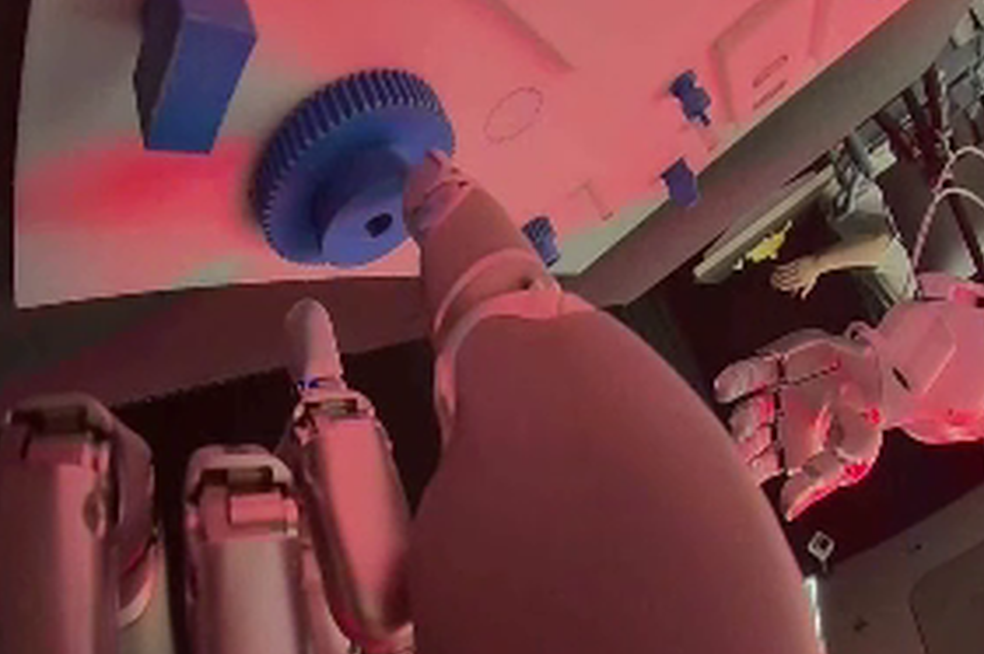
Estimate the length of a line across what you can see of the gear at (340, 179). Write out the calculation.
Actual size ~ 5.3 cm
Endpoints: (297, 261), (399, 70)
Size in the image = sqrt((399 - 297)**2 + (261 - 70)**2) = 217 px
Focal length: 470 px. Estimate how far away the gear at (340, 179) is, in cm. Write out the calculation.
Depth = focal length * actual size / size in the image = 470 * 5.3 / 217 = 11.5 cm
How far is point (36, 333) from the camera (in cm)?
12.0
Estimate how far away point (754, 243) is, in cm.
148.1
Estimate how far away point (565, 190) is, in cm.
23.2
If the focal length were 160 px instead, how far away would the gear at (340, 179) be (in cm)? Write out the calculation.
Depth = focal length * actual size / size in the image = 160 * 5.3 / 217 = 3.9 cm
